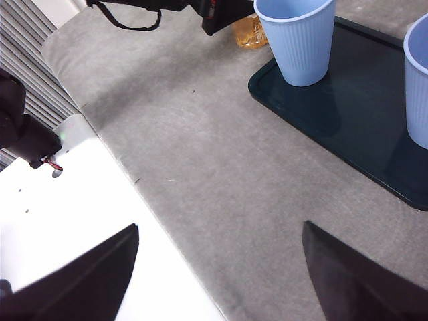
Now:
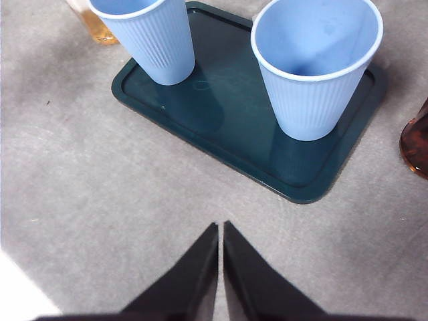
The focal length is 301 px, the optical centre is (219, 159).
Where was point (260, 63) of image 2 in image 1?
[409, 63]
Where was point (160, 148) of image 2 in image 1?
[284, 139]
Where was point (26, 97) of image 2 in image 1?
[177, 85]
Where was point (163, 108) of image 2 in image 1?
[290, 105]
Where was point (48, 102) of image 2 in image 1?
[193, 91]
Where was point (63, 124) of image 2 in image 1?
[203, 109]
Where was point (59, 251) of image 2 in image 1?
[188, 207]
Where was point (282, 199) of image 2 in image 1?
[402, 203]
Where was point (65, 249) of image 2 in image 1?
[192, 206]
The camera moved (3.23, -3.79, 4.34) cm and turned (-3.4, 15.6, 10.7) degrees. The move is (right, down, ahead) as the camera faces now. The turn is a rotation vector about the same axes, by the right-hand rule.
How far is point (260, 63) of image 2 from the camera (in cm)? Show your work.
Match in image 1: (409, 63)
Lens distortion: small
With the camera's turn undone = (409, 63) rotated by (3.4, -15.6, -10.7) degrees = (292, 31)
Shift in x = 292 − 260 = 32 px
Pixels from centre = 292 − 219 = 73 px
Depth = (focal length × move right − pixels from centre × move ahead) ÷ shift = (301 × 3.23 − 73 × 4.34) ÷ 32 = (972.23 − 316.82) ÷ 32 = 655.41 ÷ 32 = 20.5 cm
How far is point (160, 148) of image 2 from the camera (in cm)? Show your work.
Match in image 1: (284, 139)
Lens distortion: small
With the camera's turn undone = (284, 139) rotated by (3.4, -15.6, -10.7) degrees = (195, 118)
Shift in x = 195 − 160 = 35 px
Pixels from centre = 195 − 219 = -24 px
Depth = (focal length × move right − pixels from centre × move ahead) ÷ shift = (301 × 3.23 − (-24) × 4.34) ÷ 35 = (972.23 − (-104.16)) ÷ 35 = 1076.39 ÷ 35 = 30.8 cm
